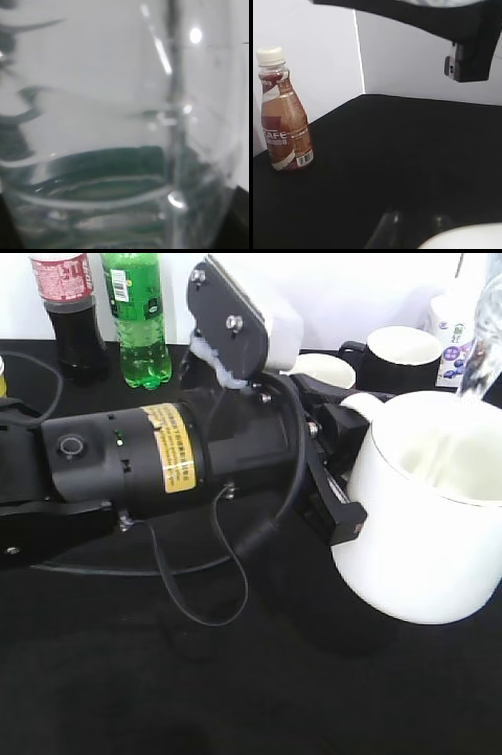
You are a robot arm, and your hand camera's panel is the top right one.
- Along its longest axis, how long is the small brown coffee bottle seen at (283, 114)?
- roughly 15.9 centimeters
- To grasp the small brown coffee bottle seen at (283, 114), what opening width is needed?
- roughly 5.2 centimeters
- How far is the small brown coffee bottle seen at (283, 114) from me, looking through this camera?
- roughly 49.5 centimeters
